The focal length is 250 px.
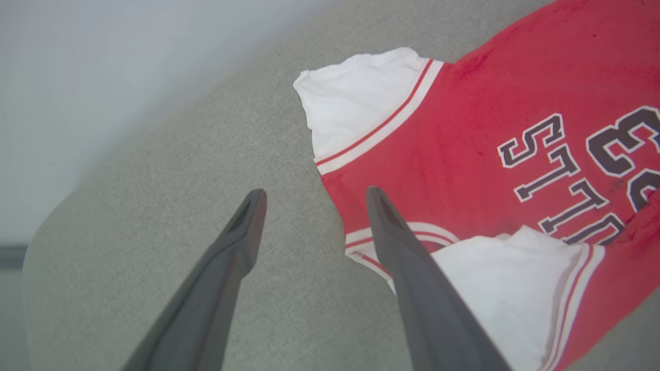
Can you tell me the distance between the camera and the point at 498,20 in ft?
0.93

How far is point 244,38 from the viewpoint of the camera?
0.47 metres

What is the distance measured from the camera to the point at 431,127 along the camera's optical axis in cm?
25.5

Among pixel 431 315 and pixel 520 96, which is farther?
pixel 520 96

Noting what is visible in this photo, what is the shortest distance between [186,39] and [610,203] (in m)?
0.60

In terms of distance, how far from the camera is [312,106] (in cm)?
28.4

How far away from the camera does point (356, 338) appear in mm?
211

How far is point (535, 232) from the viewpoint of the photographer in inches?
7.93

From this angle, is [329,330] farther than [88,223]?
No

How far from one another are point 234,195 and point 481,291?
248 millimetres

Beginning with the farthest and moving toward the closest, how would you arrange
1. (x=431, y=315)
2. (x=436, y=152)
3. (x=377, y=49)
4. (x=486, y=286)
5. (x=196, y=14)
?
1. (x=196, y=14)
2. (x=377, y=49)
3. (x=436, y=152)
4. (x=486, y=286)
5. (x=431, y=315)

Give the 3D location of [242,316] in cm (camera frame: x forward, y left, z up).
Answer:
(23.0, 8.2, -13.1)

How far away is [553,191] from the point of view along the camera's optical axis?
219mm

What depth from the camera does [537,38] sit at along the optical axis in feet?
0.87

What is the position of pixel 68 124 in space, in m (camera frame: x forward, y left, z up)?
(0.423, 0.464, 0.091)

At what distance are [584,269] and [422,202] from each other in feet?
0.44

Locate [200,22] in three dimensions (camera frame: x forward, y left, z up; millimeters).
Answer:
(415, 219, 259)

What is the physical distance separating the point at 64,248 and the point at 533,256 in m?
0.52

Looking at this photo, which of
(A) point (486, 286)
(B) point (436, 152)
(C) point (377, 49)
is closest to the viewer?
(A) point (486, 286)

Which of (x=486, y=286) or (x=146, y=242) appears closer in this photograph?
(x=486, y=286)

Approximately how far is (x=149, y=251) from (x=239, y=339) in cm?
14.2

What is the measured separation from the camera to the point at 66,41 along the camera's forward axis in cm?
33.4

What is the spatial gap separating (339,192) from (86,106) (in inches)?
19.11
